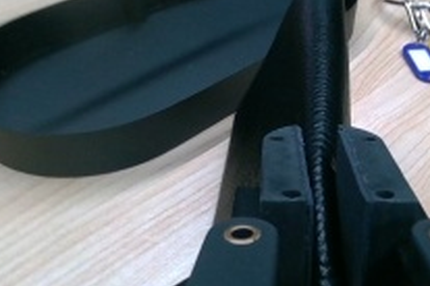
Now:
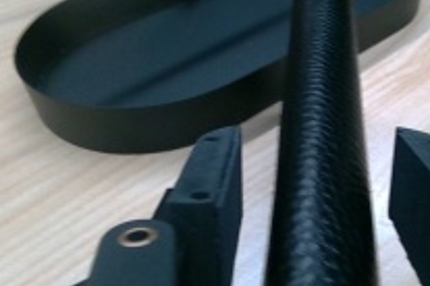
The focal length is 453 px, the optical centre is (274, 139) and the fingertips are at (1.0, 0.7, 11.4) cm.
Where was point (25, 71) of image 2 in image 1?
out of view
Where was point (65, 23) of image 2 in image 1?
[7, 44]
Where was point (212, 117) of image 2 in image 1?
[150, 140]
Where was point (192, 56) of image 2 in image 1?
[134, 79]
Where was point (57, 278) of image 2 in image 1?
out of view
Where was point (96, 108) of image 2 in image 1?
[33, 132]
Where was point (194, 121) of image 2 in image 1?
[131, 144]
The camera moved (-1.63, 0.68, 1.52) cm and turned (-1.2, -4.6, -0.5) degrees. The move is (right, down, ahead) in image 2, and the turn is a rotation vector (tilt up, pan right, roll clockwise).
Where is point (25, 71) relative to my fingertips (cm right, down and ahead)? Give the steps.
In image 1: out of view, so can't triangulate
Depth by eye: about 25.2 cm
Right of the camera = (x - centre x) * depth / focal length = (25 - 274) * 25.2 / 453 = -13.9 cm
Down from the camera = (y - centre y) * depth / focal length = (71 - 139) * 25.2 / 453 = -3.8 cm
From the fingertips = (right, down, depth) - fingertips = (-13.9, -3.8, 25.2) - (1.0, 0.7, 11.4) = (-14.9, -4.5, 13.8) cm
Between the fingers? no
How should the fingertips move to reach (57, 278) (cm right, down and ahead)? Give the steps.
In image 1: out of view, so can't triangulate
Depth by eye: about 18.0 cm
Right of the camera = (x - centre x) * depth / focal length = (57 - 274) * 18.0 / 453 = -8.6 cm
Down from the camera = (y - centre y) * depth / focal length = (278 - 139) * 18.0 / 453 = 5.5 cm
From the fingertips = (right, down, depth) - fingertips = (-8.6, 5.5, 18.0) - (1.0, 0.7, 11.4) = (-9.6, 4.8, 6.6) cm
Between the fingers? no
